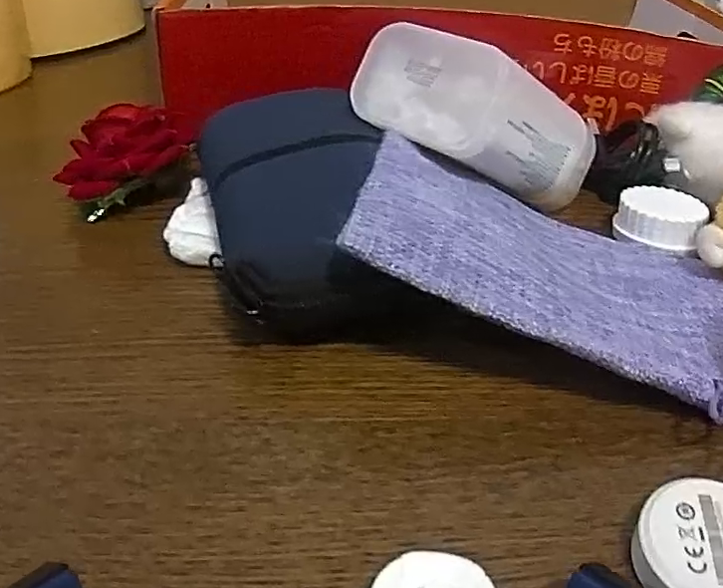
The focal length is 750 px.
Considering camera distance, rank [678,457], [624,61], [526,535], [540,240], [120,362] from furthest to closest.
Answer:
[624,61]
[540,240]
[120,362]
[678,457]
[526,535]

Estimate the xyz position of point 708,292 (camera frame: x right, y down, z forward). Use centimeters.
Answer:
(12.2, -0.4, 24.2)

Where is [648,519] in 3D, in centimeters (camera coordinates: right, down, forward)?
(6.8, 5.1, 15.8)

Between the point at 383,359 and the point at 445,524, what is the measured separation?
0.064 metres

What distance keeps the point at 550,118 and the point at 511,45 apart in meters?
0.077

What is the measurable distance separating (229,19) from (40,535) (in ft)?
0.779

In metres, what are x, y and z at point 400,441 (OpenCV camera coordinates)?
(0.010, 0.039, 0.191)

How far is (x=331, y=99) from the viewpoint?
28.7cm

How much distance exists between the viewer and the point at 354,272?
0.210 m

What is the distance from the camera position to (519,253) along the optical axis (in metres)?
0.221

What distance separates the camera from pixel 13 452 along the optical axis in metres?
0.182

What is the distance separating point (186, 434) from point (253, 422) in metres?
0.018

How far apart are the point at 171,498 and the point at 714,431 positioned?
0.153 metres

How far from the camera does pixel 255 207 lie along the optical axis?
0.232 metres

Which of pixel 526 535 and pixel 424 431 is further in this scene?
pixel 424 431

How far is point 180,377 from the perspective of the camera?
0.692 feet

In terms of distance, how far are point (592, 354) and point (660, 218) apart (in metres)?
0.103

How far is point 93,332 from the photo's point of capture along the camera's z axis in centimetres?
22.9

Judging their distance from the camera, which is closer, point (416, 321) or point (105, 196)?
point (416, 321)

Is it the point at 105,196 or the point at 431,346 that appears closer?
the point at 431,346

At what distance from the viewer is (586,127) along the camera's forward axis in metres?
0.289

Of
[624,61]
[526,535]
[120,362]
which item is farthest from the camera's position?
[624,61]

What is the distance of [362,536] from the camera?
0.165 metres
